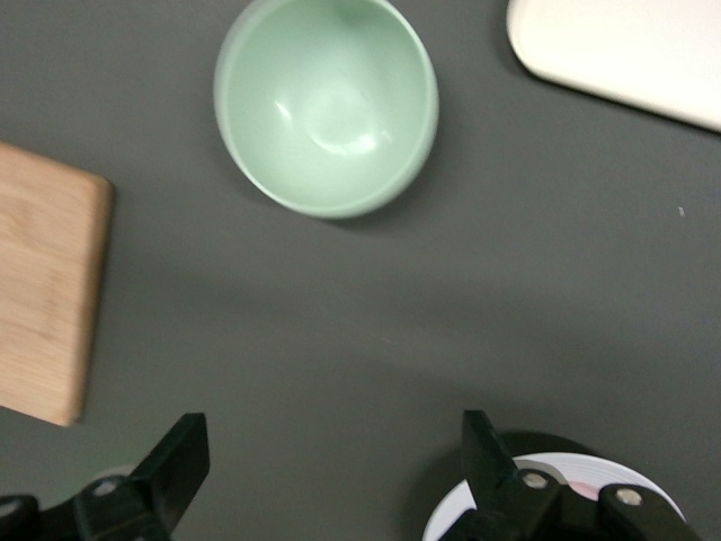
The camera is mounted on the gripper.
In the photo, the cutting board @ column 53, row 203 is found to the left of the gripper.
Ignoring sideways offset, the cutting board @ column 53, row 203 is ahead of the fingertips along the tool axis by 18.9 centimetres.
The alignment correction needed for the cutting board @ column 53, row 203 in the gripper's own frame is 23.7 centimetres to the left and 10.3 centimetres up.
